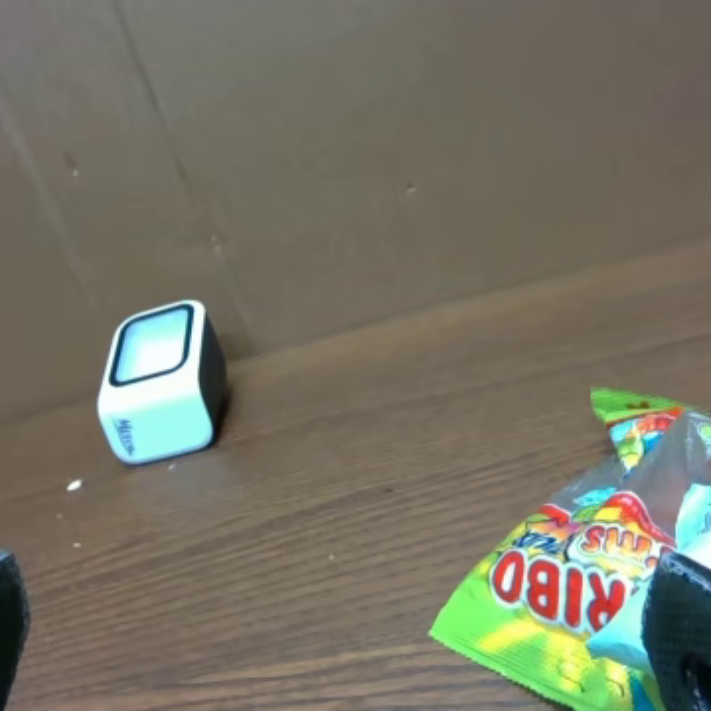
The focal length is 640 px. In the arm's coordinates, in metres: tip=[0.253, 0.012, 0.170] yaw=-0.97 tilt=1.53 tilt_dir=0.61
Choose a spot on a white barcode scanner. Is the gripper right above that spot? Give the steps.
White barcode scanner: pixel (164, 386)
Where the gripper would land: below the picture
Gap right in the picture ≈ -0.181 m
Gap up in the picture ≈ 0.371 m
Picture right, in the arm's axes = (cos(yaw), sin(yaw)) = (cos(-0.97), sin(-0.97)) = (0.565, -0.825)
Picture up, in the arm's axes = (-sin(yaw), cos(yaw)) = (0.825, 0.565)
Move = gap right * picture right + gap up * picture up = -0.181 * (0.565, -0.825) + 0.371 * (0.825, 0.565) = (0.204, 0.359) m
New position = tip + move = (0.253, 0.012) + (0.204, 0.359) = (0.457, 0.371) m
Length of the move = sqrt(0.204^2 + 0.359^2) = 0.413 m
Lined up (within 0.02 m)? 0.413 >= 0.02, so no
